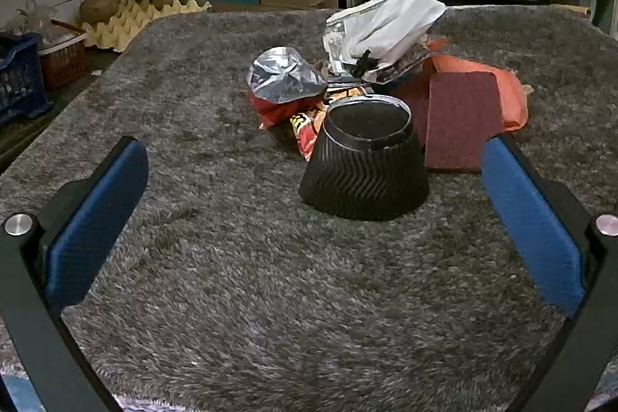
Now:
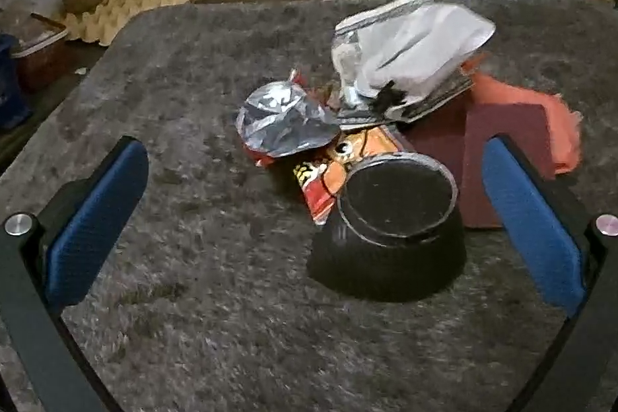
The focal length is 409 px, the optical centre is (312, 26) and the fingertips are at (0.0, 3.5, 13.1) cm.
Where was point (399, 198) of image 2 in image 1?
[369, 122]
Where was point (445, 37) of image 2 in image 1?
[409, 17]
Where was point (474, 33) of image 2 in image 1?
[430, 10]
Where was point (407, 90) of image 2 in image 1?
[380, 58]
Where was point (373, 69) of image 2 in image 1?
[354, 44]
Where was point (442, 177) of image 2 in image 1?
[403, 111]
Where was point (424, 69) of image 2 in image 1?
[392, 40]
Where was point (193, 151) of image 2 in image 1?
[206, 119]
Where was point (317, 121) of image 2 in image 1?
[310, 83]
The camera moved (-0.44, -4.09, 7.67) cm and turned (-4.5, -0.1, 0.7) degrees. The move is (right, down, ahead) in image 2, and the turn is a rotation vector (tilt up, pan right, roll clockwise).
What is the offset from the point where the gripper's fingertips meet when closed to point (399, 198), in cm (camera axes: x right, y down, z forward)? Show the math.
Same point in image 1: (369, 122)
Lens distortion: too large to triangulate
Estimated depth ≈ 17.3 cm
Right of the camera ≈ 4.0 cm
Down from the camera ≈ 7.9 cm
From the fingertips = (right, down, depth) - fingertips = (4.0, 7.9, 17.3) - (0.0, 3.5, 13.1) = (4.0, 4.4, 4.2) cm
Would closing now pinch that exact spot? no
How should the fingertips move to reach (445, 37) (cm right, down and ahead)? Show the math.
Same point in image 1: (409, 17)
Lens distortion: small
With the camera's turn undone = (409, 17) rotated by (4.5, 0.1, -0.7) degrees = (410, -16)
Disparity in y = -16 - 37 = -53 px
Pixels from centre = -16 - 26 = -42 px
Depth = (focal length * move down - pixels from centre * move ahead) / disparity = (409 * (-4.09) - (-42) * 7.67) / (-53) = (-1672.81 - (-322.14)) / (-53) = -1350.67 / (-53) = 25.5 cm
Right of the camera ≈ 8.6 cm
Down from the camera ≈ 0.7 cm
From the fingertips = (right, down, depth) - fingertips = (8.6, 0.7, 25.5) - (0.0, 3.5, 13.1) = (8.6, -2.8, 12.4) cm
Would closing now pinch that exact spot? no
